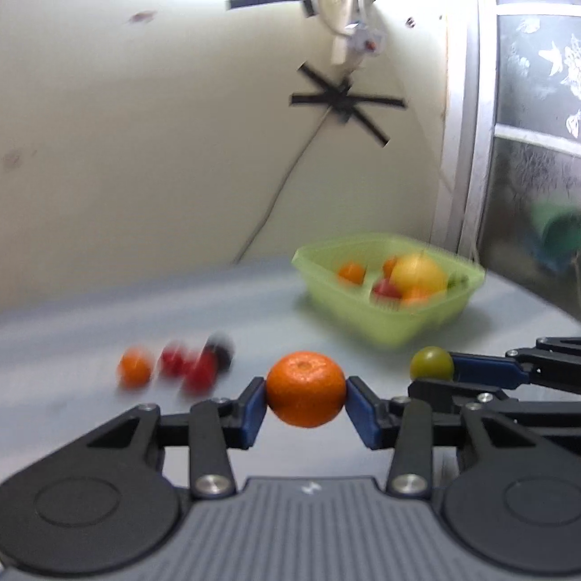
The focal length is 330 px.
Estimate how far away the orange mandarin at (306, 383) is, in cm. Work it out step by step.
Real size ≈ 3.4 cm
Edge pixels: (306, 351), (306, 428)
Size in the image = 428 - 351 = 77 px
Distance = focal length * real size / size in the image = 330 * 3.4 / 77 = 14.6 cm
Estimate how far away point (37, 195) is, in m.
0.32
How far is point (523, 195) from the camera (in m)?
0.51
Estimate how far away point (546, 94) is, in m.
0.38
